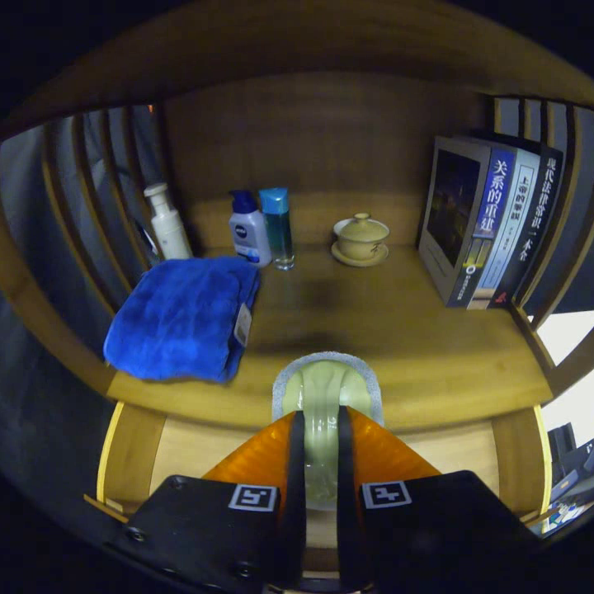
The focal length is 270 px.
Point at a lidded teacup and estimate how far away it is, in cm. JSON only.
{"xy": [361, 240], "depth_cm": 37.1}
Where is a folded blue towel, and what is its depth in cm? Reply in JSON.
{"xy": [181, 318], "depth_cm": 26.6}
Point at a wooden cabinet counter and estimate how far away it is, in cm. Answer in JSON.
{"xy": [413, 329], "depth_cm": 31.9}
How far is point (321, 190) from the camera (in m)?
0.406
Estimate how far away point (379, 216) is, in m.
0.438
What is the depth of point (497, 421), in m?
0.298
